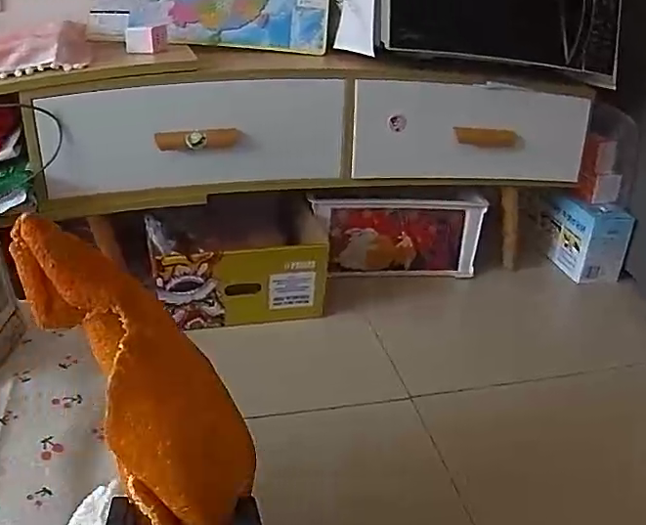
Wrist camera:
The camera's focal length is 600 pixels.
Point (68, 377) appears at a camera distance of 0.35m.
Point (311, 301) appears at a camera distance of 0.98m.
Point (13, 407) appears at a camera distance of 0.32m.
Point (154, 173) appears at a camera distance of 0.90m.
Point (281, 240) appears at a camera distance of 1.09m.
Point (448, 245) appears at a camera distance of 1.14m.
